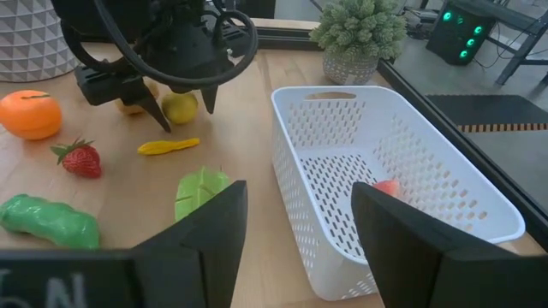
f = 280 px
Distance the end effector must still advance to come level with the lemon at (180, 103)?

Roughly 25 cm.

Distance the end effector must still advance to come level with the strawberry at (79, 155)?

Roughly 16 cm.

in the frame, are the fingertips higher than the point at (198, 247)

Yes.

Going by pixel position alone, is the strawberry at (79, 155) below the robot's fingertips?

No.

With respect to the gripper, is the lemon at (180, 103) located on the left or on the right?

Left.

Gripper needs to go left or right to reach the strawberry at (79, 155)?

Left.

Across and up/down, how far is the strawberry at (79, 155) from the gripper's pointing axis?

20 cm left / 4 cm down.

